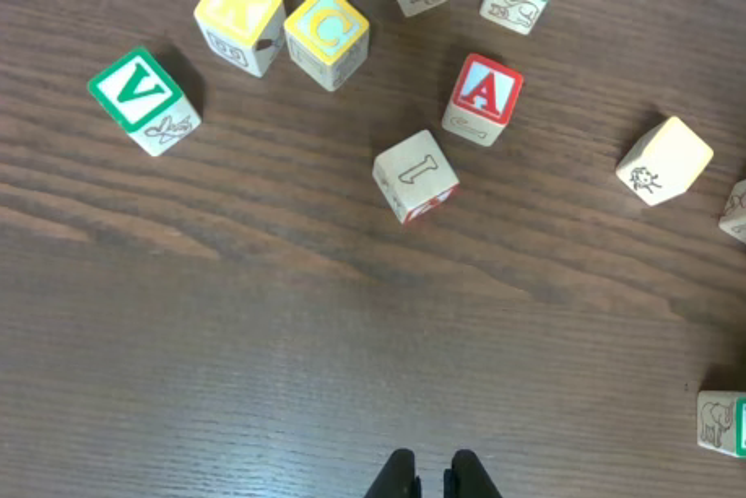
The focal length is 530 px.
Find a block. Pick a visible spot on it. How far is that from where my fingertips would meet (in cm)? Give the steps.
Where the fingertips would meet: pixel (423, 480), depth ≈ 9.5 cm
Block: pixel (134, 88), depth ≈ 23.0 cm
Forward = object depth - fingertip depth = 23.0 - 9.5 = 13.5 cm
Right of the fingertips ≈ -12.9 cm
Down from the fingertips ≈ -12.4 cm
Total distance = √(forward² + right² + down²) = √(13.5² + (-12.9)² + (-12.4)²) = 22.4 cm
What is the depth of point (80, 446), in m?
0.244
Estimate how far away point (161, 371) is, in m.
0.252
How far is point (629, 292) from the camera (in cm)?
29.0
